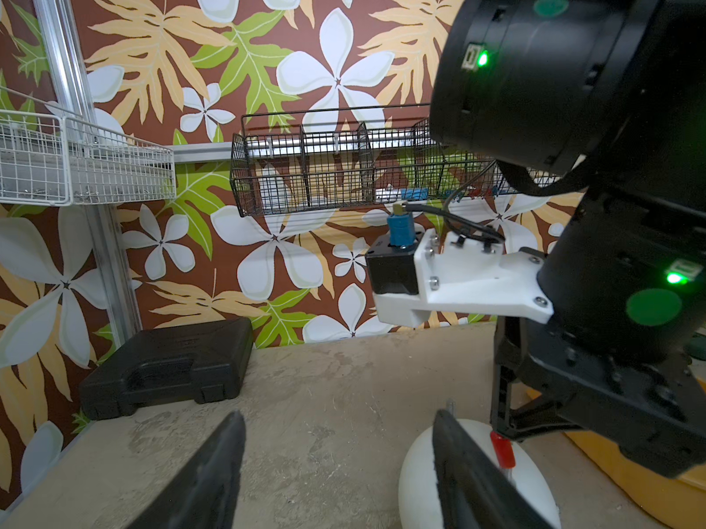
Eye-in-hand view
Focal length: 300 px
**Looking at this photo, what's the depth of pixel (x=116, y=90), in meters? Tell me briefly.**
The z-distance from the camera to pixel (x=116, y=90) is 0.521 meters.

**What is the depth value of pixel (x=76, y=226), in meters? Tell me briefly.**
The distance from the camera to pixel (x=76, y=226) is 0.505 meters.

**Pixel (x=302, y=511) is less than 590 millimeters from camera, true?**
Yes.

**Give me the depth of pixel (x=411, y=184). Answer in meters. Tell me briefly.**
In camera coordinates, pixel (x=411, y=184) has a depth of 0.638 meters.

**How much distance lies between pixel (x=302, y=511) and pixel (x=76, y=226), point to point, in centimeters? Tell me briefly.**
A straight line from pixel (x=302, y=511) to pixel (x=76, y=226) would be 56.9 centimeters long.

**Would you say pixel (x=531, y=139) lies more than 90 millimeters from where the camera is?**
Yes.

